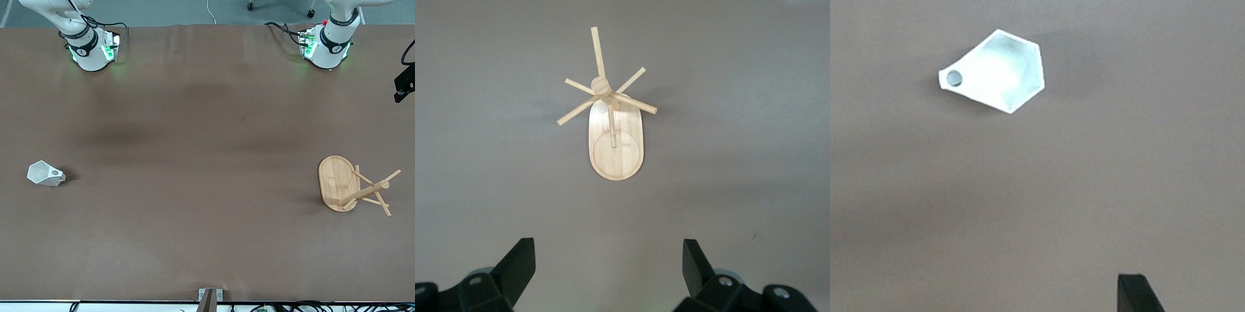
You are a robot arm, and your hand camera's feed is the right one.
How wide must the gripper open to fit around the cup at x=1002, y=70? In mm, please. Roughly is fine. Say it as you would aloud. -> ninety-seven millimetres
